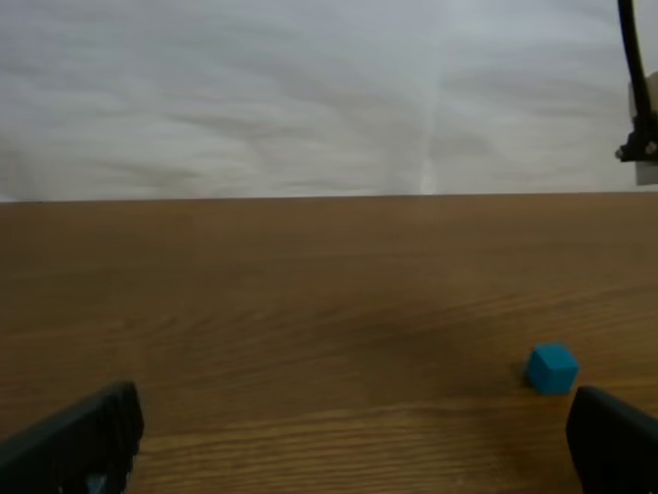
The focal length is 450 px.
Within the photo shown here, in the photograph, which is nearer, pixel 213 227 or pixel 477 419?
pixel 477 419

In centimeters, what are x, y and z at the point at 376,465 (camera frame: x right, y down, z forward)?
(3.0, 13.9, 27.9)

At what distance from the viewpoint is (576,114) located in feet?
2.12

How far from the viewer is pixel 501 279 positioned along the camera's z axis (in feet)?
1.57

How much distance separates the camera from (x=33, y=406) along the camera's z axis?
1.020ft

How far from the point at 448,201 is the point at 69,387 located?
1.736 feet

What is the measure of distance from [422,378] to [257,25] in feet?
1.44

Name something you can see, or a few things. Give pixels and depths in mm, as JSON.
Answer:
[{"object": "blue cube", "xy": [551, 369], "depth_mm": 324}, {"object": "pale wall", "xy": [263, 95], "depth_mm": 573}]

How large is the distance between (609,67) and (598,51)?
0.03 metres

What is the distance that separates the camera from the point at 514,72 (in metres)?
0.60

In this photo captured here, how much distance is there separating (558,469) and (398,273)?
245 mm

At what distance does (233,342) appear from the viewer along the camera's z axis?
0.38m

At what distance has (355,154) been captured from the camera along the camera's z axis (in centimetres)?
63.1

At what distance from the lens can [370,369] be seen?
0.35 metres

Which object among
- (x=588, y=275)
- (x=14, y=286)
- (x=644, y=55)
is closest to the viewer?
(x=14, y=286)

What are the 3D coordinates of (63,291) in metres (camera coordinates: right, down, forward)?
(-0.249, 0.042, 0.427)

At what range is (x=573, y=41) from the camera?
0.59 metres

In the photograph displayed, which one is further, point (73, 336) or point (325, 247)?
point (325, 247)
